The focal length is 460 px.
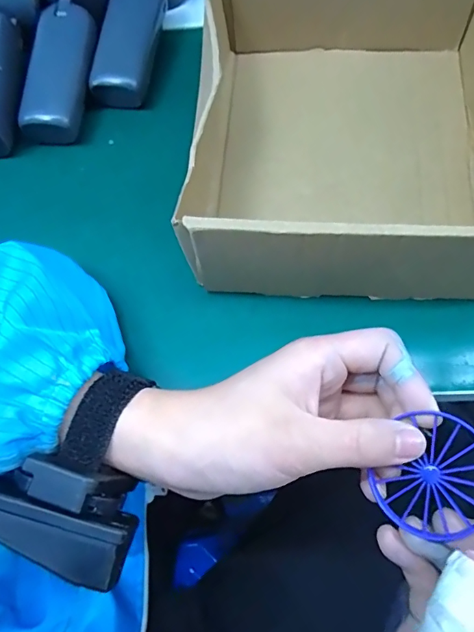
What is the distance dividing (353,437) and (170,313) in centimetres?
14.2

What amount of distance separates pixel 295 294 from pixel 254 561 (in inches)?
10.63

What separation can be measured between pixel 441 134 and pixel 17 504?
1.043 feet

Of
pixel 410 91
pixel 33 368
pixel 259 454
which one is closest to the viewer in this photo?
pixel 259 454

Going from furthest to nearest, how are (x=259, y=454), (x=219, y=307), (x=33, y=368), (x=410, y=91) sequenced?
1. (x=410, y=91)
2. (x=219, y=307)
3. (x=33, y=368)
4. (x=259, y=454)

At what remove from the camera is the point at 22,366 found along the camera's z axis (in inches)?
8.02

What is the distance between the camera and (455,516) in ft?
0.609

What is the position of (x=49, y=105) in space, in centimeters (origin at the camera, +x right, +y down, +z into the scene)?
(-12.4, -14.0, 31.9)

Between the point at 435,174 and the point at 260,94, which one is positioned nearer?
the point at 435,174

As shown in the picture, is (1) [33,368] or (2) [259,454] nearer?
(2) [259,454]

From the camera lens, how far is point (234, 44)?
1.146 ft

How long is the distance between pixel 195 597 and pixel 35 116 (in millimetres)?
405

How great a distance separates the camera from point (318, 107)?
0.333m

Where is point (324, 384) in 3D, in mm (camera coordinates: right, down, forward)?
(39, 30, 203)

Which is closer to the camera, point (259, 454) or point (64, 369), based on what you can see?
point (259, 454)

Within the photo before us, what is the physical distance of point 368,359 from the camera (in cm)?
20.1

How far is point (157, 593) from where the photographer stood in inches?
15.64

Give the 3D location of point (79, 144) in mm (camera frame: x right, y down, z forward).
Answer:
(-111, -121, 338)

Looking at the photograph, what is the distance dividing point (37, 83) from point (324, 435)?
303 mm

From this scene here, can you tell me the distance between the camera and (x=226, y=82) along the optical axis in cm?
34.8

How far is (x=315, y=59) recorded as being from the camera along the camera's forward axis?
349 millimetres

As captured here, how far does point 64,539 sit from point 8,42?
1.072 ft

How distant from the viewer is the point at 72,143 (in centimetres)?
33.8
